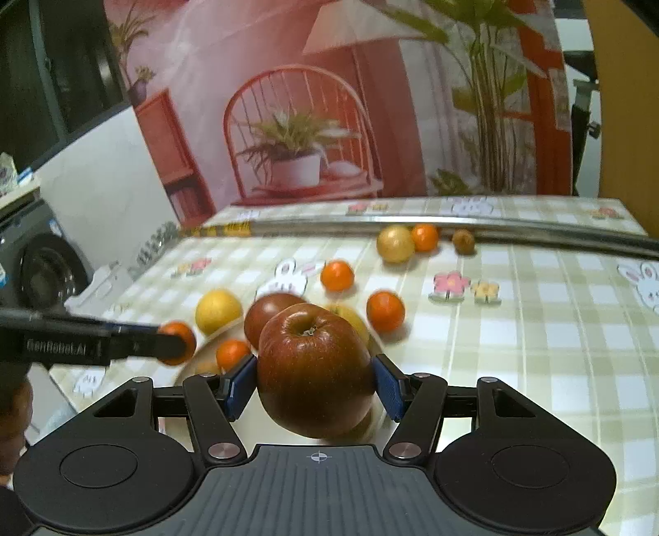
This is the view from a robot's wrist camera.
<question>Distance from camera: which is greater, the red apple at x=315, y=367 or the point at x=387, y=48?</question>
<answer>the point at x=387, y=48</answer>
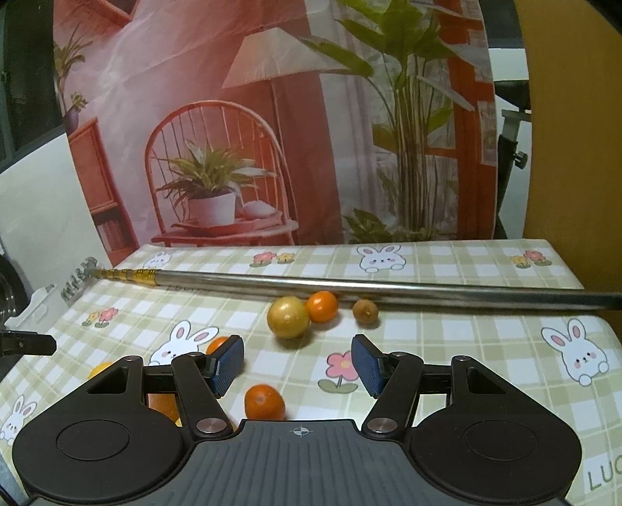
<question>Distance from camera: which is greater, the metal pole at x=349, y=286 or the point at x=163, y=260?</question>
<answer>the point at x=163, y=260</answer>
